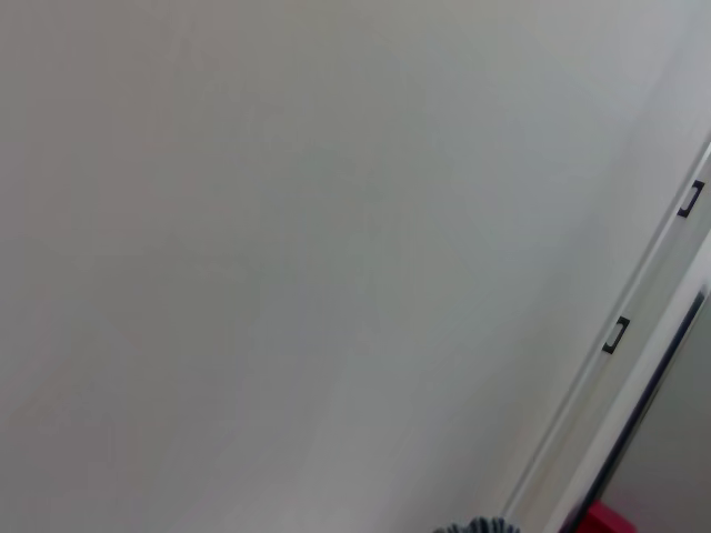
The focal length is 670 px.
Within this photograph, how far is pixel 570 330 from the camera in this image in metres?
1.078

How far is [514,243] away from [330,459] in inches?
11.75

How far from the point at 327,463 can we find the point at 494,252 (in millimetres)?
265

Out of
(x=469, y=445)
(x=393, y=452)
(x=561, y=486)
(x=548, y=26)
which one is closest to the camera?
(x=548, y=26)

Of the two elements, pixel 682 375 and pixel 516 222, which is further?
pixel 682 375

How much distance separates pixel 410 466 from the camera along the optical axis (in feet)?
2.531

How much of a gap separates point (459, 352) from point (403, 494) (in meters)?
0.194

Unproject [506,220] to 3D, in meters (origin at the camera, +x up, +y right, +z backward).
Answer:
(0.049, 0.154, -0.663)

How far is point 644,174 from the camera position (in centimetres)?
97.5

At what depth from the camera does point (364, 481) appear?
67.8 centimetres

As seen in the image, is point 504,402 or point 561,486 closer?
point 504,402

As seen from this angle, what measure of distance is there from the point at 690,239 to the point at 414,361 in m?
1.659

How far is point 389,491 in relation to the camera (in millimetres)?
751

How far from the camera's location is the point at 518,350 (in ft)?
2.947

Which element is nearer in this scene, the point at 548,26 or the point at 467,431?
the point at 548,26

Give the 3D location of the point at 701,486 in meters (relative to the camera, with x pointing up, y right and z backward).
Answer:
(-0.845, 1.374, -2.661)

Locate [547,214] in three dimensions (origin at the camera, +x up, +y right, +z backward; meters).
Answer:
(0.061, 0.217, -0.745)

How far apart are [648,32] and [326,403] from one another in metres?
0.524

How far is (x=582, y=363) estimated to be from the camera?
1287 millimetres

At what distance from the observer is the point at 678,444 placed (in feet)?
8.836

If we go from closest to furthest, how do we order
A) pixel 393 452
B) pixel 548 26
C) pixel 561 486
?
pixel 548 26 → pixel 393 452 → pixel 561 486

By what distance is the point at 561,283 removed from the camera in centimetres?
91.2

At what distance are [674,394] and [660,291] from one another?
85.7 cm
